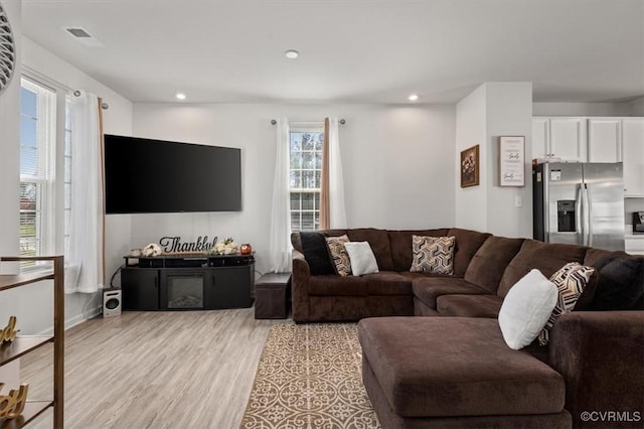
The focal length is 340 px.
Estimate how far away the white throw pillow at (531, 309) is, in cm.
168.6
